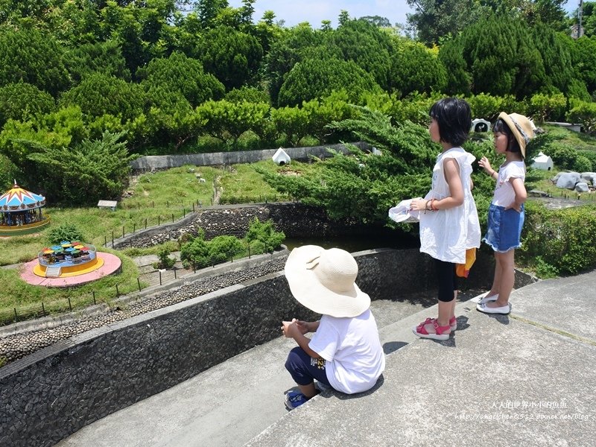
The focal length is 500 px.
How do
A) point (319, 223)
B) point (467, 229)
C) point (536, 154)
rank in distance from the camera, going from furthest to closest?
point (319, 223) > point (536, 154) > point (467, 229)

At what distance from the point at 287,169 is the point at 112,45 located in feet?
38.5

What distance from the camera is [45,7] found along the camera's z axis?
27.0 m

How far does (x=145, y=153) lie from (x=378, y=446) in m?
18.3

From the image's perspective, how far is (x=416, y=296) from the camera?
368 inches

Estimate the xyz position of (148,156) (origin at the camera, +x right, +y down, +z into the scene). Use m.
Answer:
(-5.83, -2.63, 19.25)

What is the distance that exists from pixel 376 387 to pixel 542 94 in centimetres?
2777

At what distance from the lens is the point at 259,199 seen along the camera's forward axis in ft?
50.9

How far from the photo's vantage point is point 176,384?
6644 mm

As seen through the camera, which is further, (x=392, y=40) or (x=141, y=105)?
(x=392, y=40)

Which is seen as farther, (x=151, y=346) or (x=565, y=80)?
(x=565, y=80)

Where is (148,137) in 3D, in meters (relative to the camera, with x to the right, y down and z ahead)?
(-6.02, -3.47, 19.87)

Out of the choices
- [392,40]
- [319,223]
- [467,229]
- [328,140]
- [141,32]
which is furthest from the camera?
[392,40]

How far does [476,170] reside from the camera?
9950 millimetres

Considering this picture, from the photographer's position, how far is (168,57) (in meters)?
25.9

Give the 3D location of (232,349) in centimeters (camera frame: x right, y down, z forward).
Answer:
(-95, 181, 711)

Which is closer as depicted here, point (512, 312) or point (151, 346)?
point (512, 312)

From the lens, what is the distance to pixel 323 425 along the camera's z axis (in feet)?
10.5

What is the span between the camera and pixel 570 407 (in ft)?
11.2

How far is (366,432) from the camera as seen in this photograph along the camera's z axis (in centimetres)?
314

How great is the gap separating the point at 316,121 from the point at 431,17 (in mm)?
30704

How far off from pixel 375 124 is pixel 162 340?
21.5ft

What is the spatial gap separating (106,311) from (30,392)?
3752 mm
